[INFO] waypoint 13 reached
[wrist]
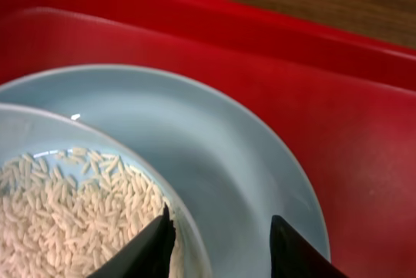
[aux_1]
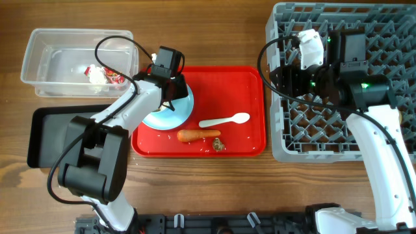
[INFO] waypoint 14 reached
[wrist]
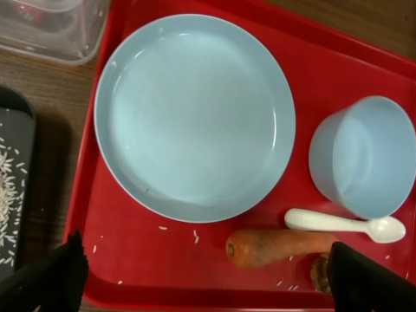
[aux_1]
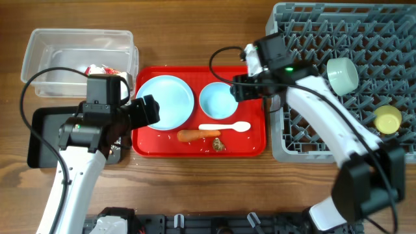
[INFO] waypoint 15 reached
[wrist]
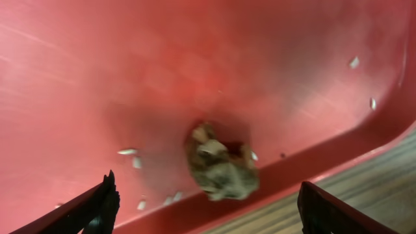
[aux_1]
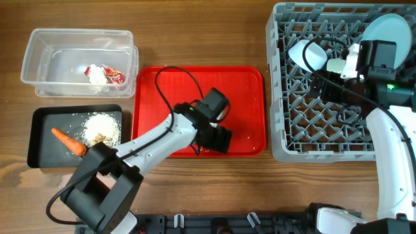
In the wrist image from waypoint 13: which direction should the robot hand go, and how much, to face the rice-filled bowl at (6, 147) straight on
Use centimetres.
left 8.8 centimetres; up 2.4 centimetres

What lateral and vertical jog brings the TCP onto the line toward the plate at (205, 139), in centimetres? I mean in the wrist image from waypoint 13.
left 0.7 centimetres; up 2.0 centimetres

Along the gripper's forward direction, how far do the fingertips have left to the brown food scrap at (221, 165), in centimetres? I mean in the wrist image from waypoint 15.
1.1 centimetres

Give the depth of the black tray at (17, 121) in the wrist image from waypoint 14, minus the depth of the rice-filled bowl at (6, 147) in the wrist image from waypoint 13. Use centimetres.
12.1 centimetres

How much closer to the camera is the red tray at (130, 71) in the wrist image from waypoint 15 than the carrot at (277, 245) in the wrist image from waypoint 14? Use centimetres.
15.8 centimetres

